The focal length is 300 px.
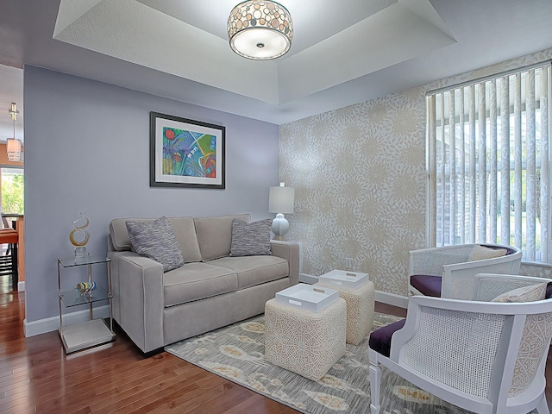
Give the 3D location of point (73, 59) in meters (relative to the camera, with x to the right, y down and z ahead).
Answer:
(-1.66, -1.22, 2.47)

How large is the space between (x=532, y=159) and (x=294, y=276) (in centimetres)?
242

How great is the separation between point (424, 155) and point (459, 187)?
0.45 metres

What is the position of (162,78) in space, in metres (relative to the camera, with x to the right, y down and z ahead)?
(-1.08, -1.22, 2.86)

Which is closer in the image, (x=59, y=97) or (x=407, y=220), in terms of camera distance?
(x=59, y=97)

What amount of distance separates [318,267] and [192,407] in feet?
8.75

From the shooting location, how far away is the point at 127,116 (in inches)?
122

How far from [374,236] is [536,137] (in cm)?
170

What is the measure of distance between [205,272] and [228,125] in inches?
84.4

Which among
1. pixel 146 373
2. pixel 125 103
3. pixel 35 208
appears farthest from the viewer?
pixel 125 103

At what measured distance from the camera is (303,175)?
4340mm

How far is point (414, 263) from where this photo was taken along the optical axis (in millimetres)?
2744

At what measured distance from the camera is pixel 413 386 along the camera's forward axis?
185 centimetres

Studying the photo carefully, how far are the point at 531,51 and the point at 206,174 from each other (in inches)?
131

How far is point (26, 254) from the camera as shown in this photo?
2.59m

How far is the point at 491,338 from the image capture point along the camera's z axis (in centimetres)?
113

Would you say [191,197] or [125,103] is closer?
[125,103]

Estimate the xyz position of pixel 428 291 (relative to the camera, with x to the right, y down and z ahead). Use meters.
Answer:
(1.18, 0.65, 2.33)

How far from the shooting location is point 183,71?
281 cm

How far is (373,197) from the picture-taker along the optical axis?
11.5 feet

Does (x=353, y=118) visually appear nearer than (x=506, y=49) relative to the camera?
No

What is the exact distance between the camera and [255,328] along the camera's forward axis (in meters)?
2.74

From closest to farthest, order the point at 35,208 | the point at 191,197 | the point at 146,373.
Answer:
the point at 146,373 < the point at 35,208 < the point at 191,197
